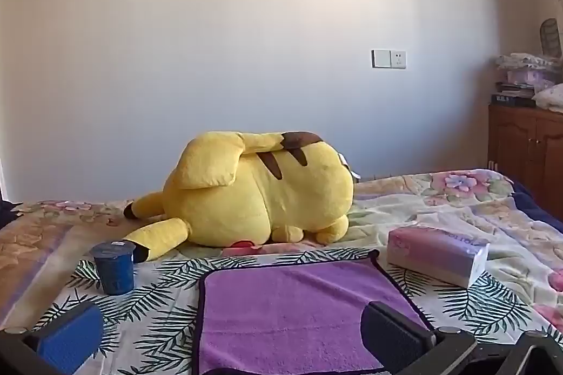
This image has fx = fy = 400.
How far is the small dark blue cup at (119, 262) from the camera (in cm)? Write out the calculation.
Physical size ≈ 7.7 cm
Endpoints: (112, 241), (129, 292)
Apparent size = √((129 - 112)² + (292 - 241)²) = 54 px
Depth = focal length · physical size / apparent size = 400 · 7.7 / 54 = 57.0 cm
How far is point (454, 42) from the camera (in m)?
1.571
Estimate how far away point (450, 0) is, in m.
1.510
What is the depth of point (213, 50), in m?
1.595
